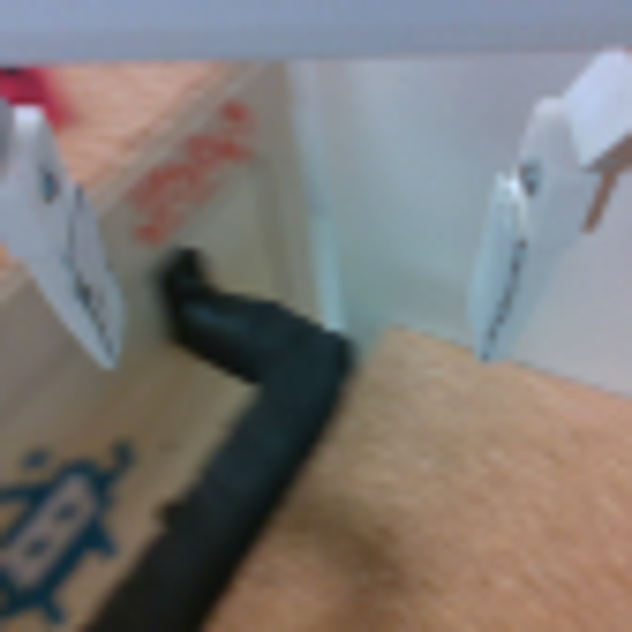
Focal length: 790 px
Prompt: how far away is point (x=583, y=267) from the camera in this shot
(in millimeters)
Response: 427 millimeters

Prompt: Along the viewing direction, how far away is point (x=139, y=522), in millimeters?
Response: 336 millimeters

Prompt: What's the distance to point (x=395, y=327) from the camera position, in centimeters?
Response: 51.2 centimeters

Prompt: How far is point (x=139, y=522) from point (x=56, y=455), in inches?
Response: 2.7 inches

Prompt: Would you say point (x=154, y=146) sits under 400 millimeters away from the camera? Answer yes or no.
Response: yes

